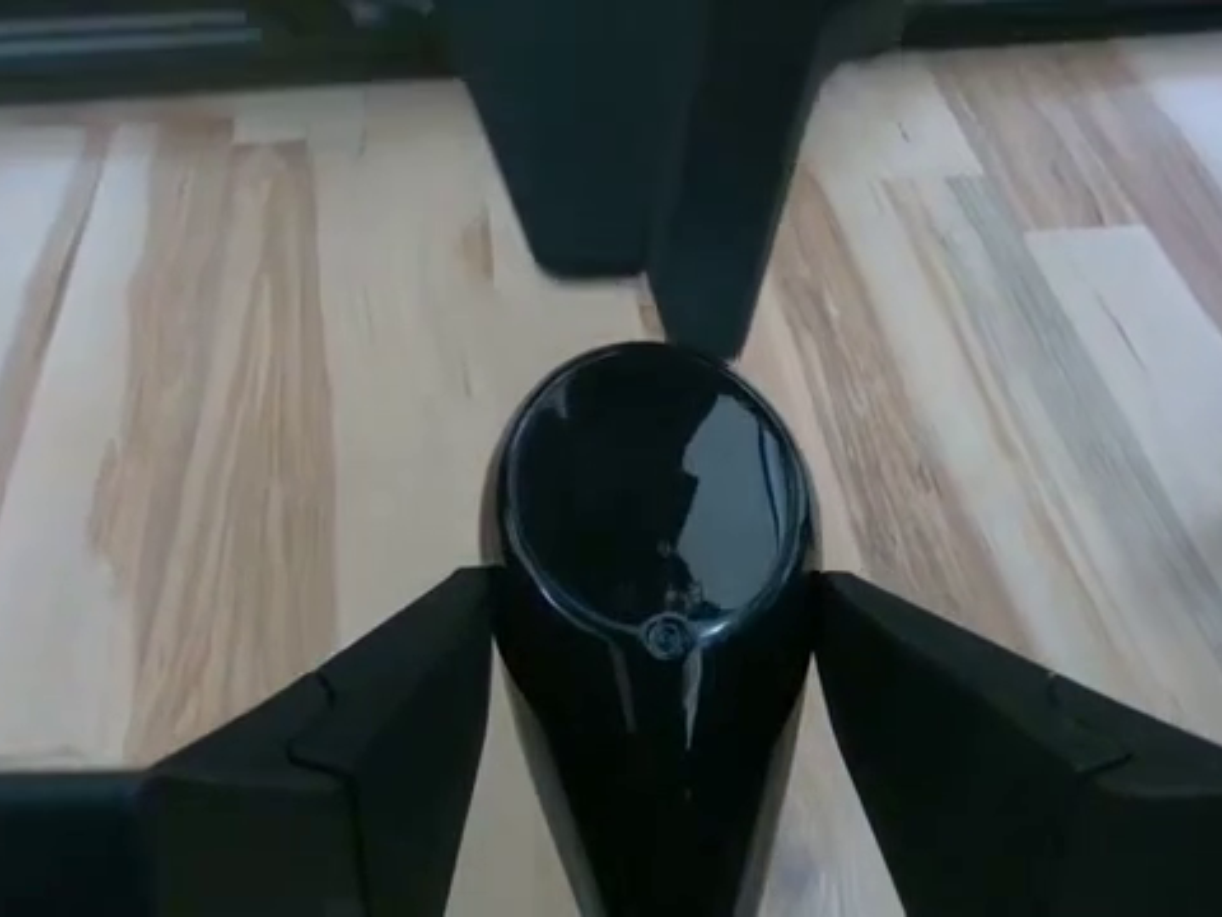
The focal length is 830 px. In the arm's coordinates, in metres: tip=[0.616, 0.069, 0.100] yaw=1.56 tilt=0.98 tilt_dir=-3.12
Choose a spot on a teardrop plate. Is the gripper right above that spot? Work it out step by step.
Teardrop plate: pixel (650, 551)
Going straight down, the gripper lands at: (656, 599)
Error right in the picture ≈ -0.001 m
Error up in the picture ≈ 0.000 m
Picture right, in the arm's axes = (cos(yaw), sin(yaw)) = (cos(1.56), sin(1.56)) = (0.011, 1.000)
Picture up, in the arm's axes = (-sin(yaw), cos(yaw)) = (-1.000, 0.011)
Move = error right × picture right + error up × picture up = -0.001 × (0.011, 1.000) + 0.000 × (-1.000, 0.011) = (0.000, -0.001) m
Target = tip + move = (0.616, 0.069) + (0.000, -0.001) = (0.616, 0.068) m
Length of the move = √(0.000² + (-0.001)²) = 0.001 m
Lined up (within 0.02 m)? 0.001 < 0.02, so yes
